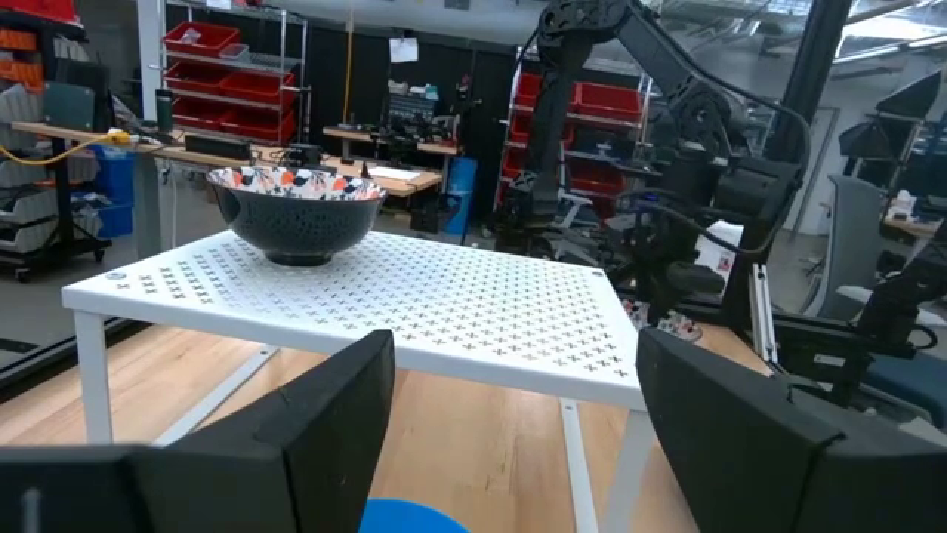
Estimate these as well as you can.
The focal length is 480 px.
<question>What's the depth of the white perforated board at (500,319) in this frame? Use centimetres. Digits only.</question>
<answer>29.1</answer>
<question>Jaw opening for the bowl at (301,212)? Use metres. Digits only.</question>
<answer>0.098</answer>
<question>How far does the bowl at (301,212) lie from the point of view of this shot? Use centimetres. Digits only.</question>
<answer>29.1</answer>
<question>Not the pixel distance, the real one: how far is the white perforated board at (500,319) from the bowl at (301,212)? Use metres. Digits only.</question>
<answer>0.138</answer>
